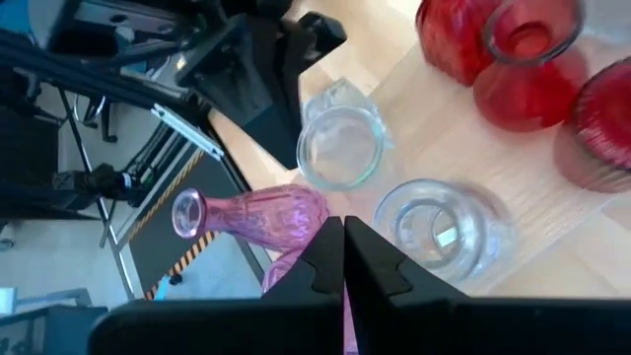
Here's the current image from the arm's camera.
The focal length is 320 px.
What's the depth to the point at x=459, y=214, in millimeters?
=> Approximately 267 millimeters.
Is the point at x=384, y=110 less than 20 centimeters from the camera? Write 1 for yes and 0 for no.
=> 0
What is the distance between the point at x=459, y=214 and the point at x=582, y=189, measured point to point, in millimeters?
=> Approximately 83 millimeters.
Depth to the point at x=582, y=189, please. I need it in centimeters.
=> Approximately 22.5 centimeters.
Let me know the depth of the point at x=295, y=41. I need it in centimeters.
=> Approximately 18.6 centimeters.
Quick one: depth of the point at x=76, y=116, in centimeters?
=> Approximately 261.0 centimeters.
